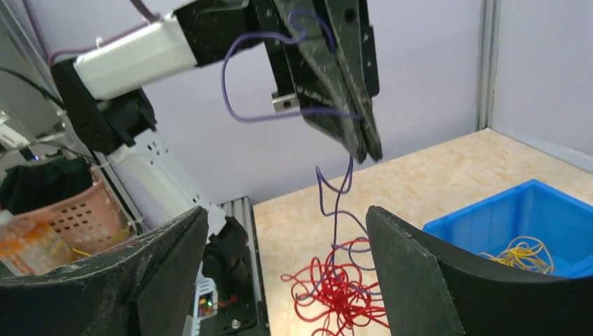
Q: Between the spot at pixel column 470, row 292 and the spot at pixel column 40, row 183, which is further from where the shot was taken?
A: The spot at pixel column 40, row 183.
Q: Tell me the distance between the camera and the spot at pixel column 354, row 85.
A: 0.163 m.
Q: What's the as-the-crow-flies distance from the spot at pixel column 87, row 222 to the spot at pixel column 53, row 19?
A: 0.460 m.
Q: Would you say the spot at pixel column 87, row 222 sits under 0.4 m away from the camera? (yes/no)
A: No.
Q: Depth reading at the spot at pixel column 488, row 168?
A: 0.709 m.
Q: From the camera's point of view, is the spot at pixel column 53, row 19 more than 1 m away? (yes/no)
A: No.
